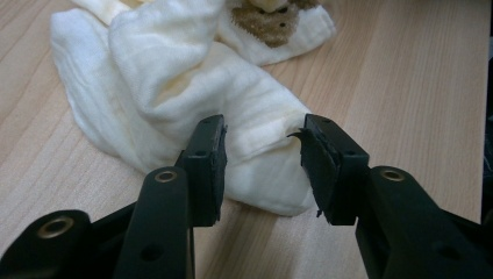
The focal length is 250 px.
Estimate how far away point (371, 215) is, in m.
0.07
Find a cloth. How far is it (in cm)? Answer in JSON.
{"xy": [152, 78], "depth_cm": 8.0}
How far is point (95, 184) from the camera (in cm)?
10.6
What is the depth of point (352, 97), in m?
0.14
